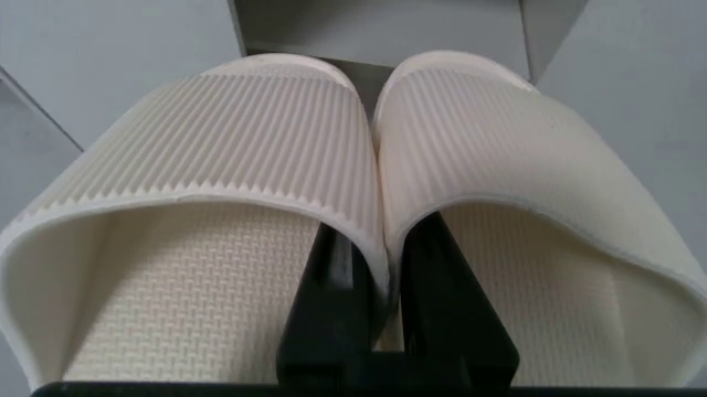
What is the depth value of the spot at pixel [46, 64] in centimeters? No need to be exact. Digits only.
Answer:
32
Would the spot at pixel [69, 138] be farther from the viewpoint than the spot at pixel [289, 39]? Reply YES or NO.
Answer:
YES.
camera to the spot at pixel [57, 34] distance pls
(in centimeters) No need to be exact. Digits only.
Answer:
29
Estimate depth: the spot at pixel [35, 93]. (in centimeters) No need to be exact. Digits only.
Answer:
36
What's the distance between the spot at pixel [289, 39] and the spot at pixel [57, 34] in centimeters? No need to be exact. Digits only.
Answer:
19
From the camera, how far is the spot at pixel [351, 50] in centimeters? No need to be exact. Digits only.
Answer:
33
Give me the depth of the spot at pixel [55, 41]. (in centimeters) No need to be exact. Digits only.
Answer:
30
